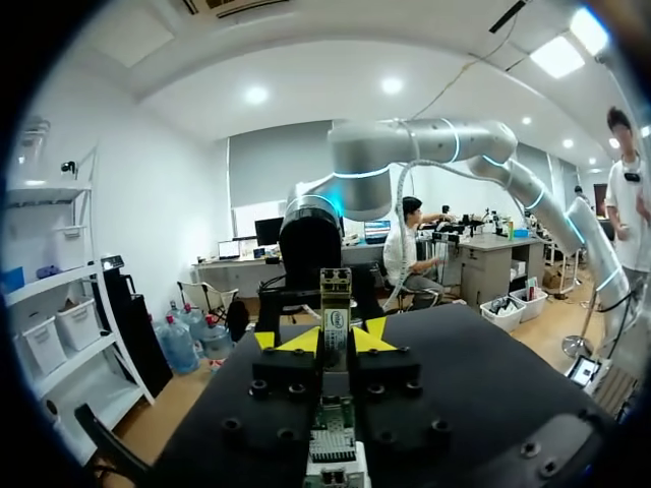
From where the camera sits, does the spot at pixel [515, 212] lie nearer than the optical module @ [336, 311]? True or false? false
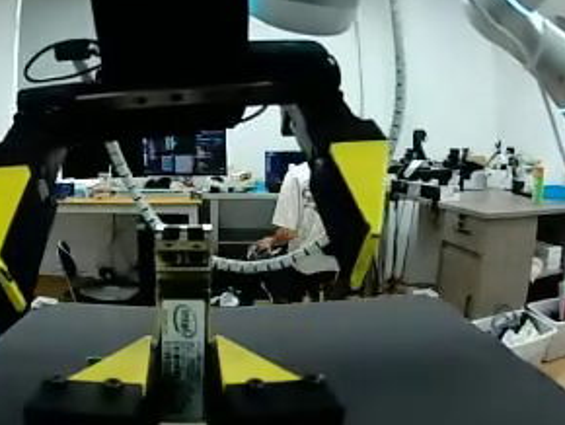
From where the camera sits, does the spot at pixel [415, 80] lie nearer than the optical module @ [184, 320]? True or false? false
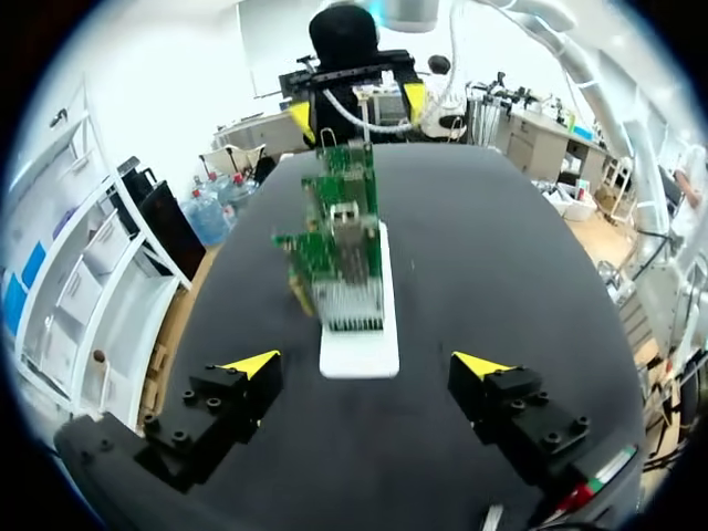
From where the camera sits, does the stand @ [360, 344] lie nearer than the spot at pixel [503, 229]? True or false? true
